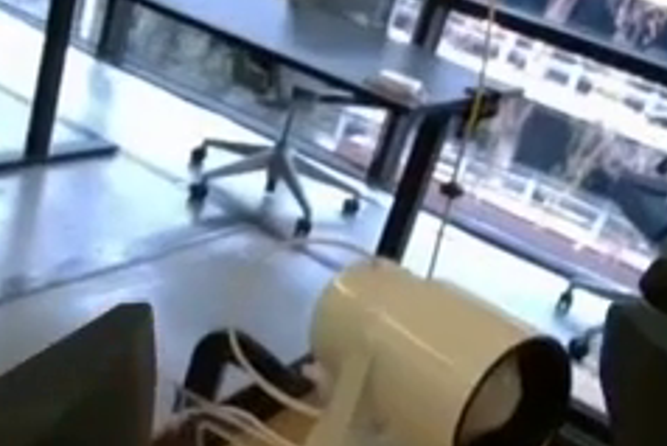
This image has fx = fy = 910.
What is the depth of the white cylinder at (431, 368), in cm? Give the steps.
Actual span ≈ 14.1 cm
Opposite edges: (318, 305), (509, 411)
Span in the image = √((509 − 318)² + (411 − 305)²) = 218 px
Depth = focal length × actual span ÷ span in the image = 910 × 14.1 ÷ 218 = 58.9 cm
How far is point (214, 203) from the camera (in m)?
3.184
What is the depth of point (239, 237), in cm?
301.8
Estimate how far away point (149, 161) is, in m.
3.422
